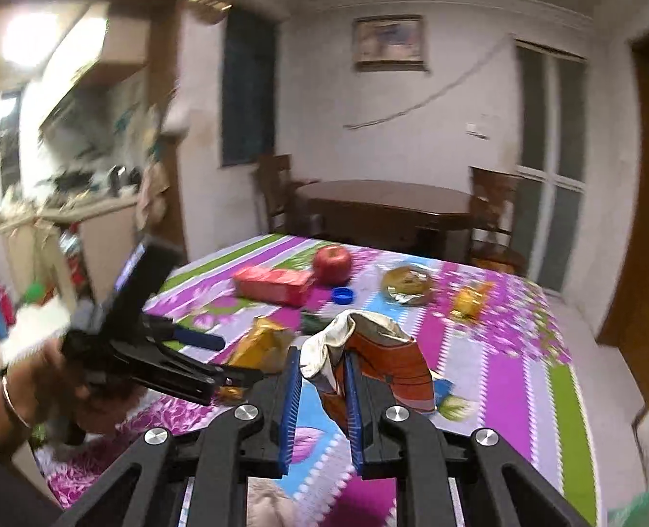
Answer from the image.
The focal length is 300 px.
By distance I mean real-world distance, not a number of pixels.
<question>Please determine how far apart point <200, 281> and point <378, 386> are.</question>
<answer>I get 21.2 inches.</answer>
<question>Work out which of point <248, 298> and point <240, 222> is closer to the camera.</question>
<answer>That's point <248, 298>.</answer>
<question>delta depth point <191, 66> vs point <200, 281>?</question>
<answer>It's 31.4 inches farther away.</answer>
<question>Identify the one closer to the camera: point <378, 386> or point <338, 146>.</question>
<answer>Point <378, 386>.</answer>
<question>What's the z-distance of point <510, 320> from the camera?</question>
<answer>I'd say 16.5 inches.</answer>
